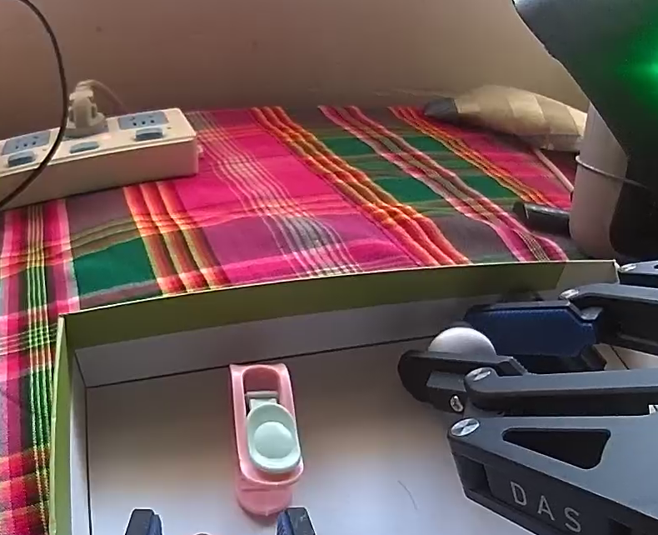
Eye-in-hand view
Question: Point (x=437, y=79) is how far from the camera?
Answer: about 53.7 cm

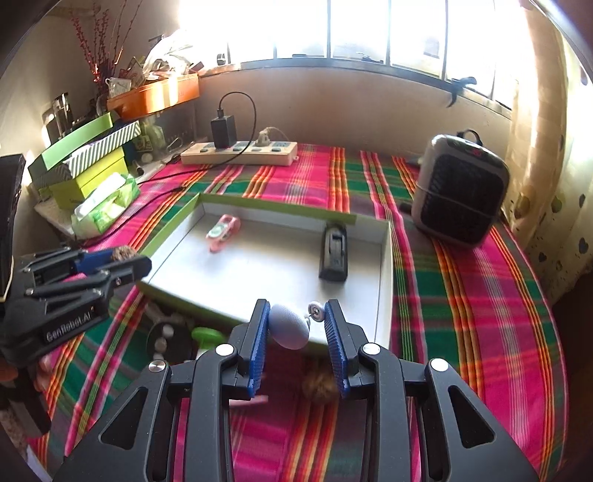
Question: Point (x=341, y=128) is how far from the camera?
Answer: about 49.0 cm

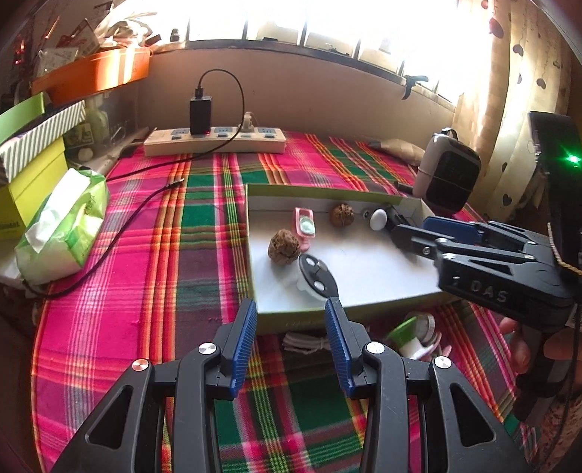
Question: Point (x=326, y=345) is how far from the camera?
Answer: about 15.0 cm

